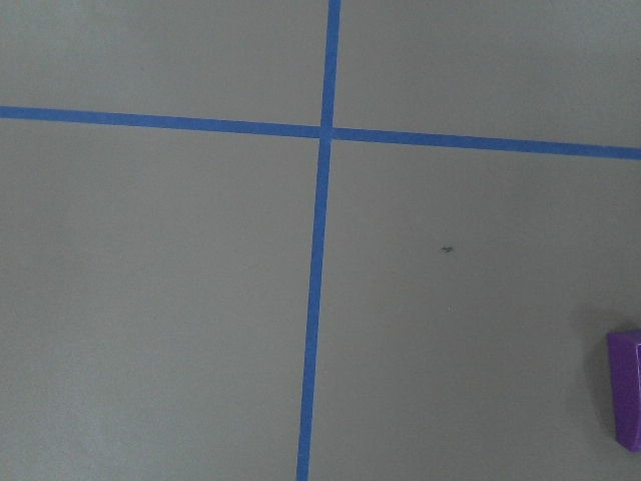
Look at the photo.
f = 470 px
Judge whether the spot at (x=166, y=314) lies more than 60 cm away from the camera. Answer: no
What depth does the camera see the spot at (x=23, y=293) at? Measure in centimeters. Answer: 39.5 cm
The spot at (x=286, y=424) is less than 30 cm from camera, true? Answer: no
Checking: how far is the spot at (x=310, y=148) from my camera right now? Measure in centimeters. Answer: 38.9 cm
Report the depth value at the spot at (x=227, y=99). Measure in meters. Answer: 0.389 m
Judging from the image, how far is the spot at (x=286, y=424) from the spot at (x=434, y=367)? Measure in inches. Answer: 5.2 in
